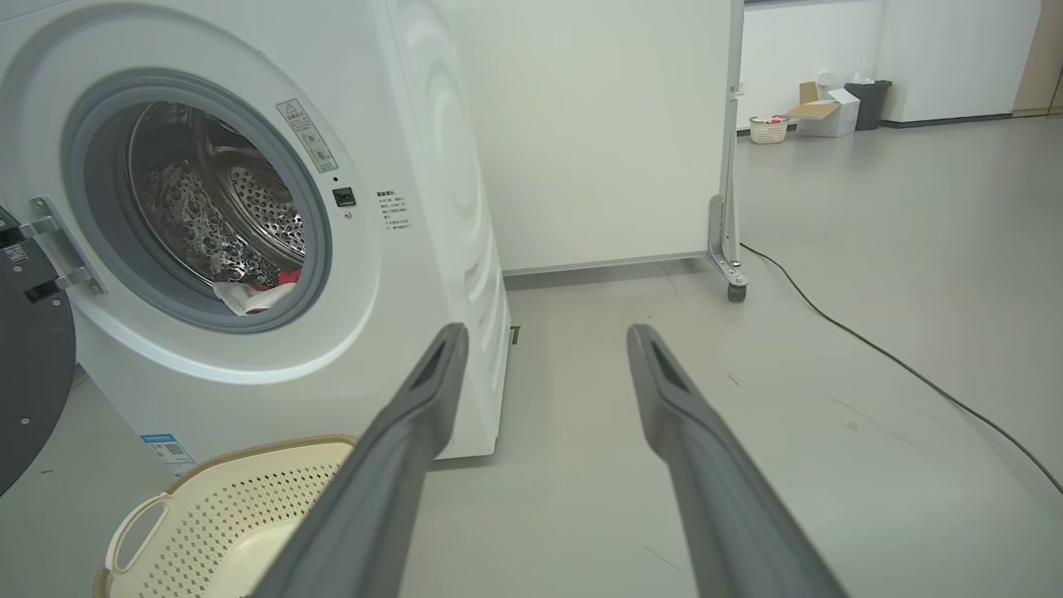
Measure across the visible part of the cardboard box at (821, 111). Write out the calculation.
Real size ≈ 40.4 cm
Edge pixels: (797, 106), (856, 118)
Size in pixels = √((856 - 797)² + (118 - 106)²) = 60 px
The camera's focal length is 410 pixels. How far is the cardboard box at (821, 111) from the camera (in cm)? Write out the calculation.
Depth = focal length × real size / size in pixels = 410 × 40.4 / 60 = 276.1 cm
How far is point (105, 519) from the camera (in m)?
0.679
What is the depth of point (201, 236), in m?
0.578
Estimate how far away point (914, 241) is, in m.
1.143
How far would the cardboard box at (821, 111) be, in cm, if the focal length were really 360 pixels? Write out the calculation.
Depth = focal length × real size / size in pixels = 360 × 40.4 / 60 = 242.4 cm
